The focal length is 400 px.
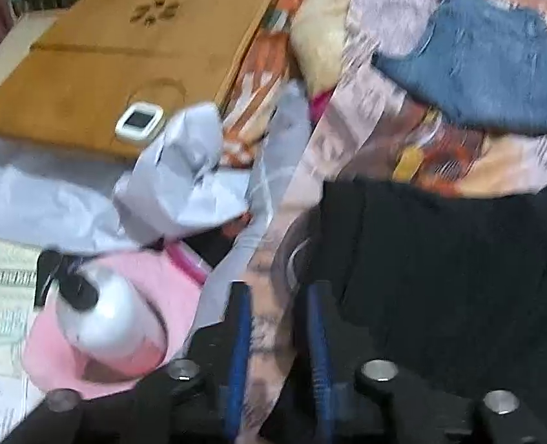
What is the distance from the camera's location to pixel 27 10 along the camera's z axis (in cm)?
129.1

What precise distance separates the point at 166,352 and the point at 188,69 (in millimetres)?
319

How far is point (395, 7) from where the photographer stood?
0.485 meters

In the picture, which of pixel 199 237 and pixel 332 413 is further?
pixel 199 237

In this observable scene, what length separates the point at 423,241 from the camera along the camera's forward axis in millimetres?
237

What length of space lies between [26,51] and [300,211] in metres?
0.822

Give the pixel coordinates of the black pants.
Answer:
(538, 295)

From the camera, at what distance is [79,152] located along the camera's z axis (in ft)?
1.285

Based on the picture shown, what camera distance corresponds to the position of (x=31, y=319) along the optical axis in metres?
0.368

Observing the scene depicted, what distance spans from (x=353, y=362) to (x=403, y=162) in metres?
0.274

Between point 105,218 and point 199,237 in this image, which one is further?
point 105,218

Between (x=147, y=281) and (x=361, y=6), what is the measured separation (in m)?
0.436

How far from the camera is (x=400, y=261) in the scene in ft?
0.746

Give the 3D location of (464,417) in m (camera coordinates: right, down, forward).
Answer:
(0.038, 0.041, 0.067)

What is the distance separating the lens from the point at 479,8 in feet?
1.573

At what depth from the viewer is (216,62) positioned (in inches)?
17.85

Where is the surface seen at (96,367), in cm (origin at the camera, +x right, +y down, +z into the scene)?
(-16.5, 13.8, 32.9)

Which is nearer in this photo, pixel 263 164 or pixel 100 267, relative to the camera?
pixel 100 267
